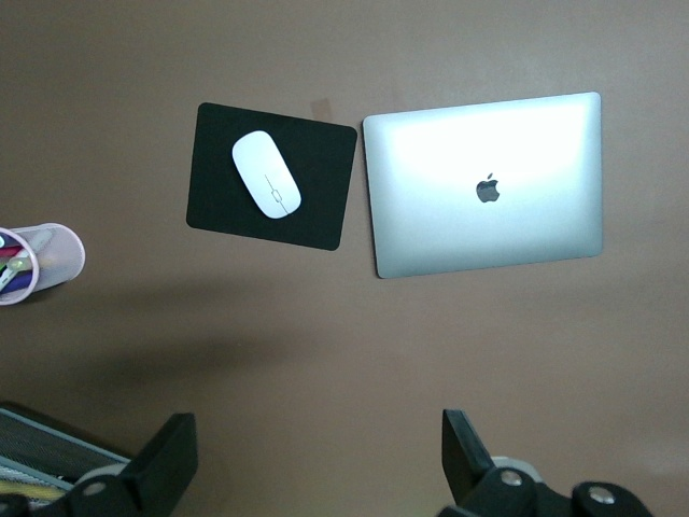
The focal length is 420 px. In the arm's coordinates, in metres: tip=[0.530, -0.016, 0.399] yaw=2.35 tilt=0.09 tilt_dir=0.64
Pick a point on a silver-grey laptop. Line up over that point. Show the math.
Silver-grey laptop: at (481, 185)
Going straight down, the gripper lands at: (344, 255)
Gap right in the picture ≈ 0.180 m
Gap up in the picture ≈ 0.090 m
Picture right, in the arm's axes = (cos(yaw), sin(yaw)) = (cos(2.35), sin(2.35)) = (-0.703, 0.711)
Picture up, in the arm's axes = (-sin(yaw), cos(yaw)) = (-0.711, -0.703)
Move = gap right × picture right + gap up × picture up = 0.180 × (-0.703, 0.711) + 0.090 × (-0.711, -0.703) = (-0.191, 0.065) m
New position = tip + move = (0.530, -0.016) + (-0.191, 0.065) = (0.339, 0.049) m
Distance to move = √((-0.191)² + 0.065²) = 0.202 m
Lined up before the move (within 0.02 m)? 0.202 ≥ 0.02, so no
